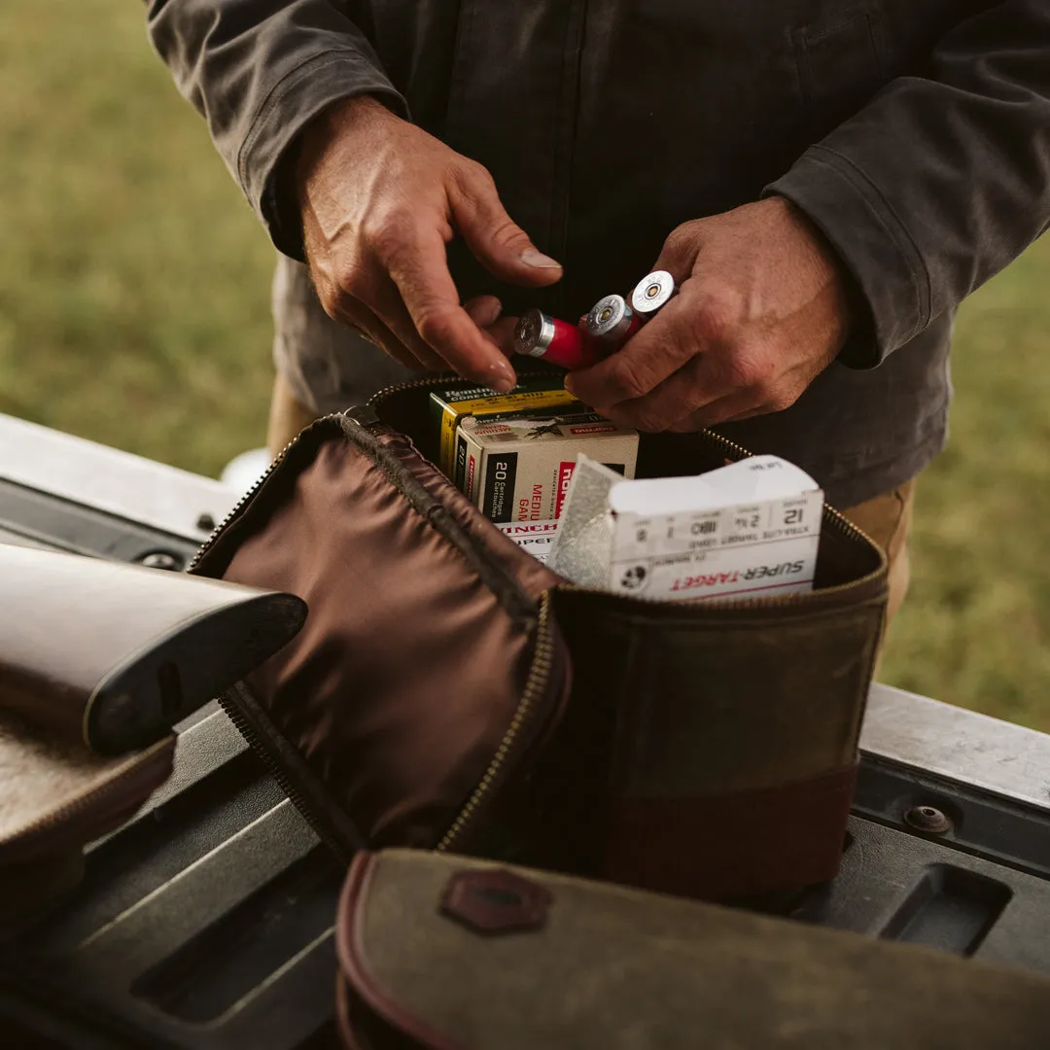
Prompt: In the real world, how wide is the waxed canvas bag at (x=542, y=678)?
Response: Approximately 22.6 cm.

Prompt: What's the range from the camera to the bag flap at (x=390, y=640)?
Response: That's 107.7 cm.

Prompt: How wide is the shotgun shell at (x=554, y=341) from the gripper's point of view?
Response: It measures about 2.4 cm.

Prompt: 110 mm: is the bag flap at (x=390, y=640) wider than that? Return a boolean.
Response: true

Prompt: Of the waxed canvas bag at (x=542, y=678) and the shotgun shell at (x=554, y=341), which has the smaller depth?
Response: I'd say the waxed canvas bag.

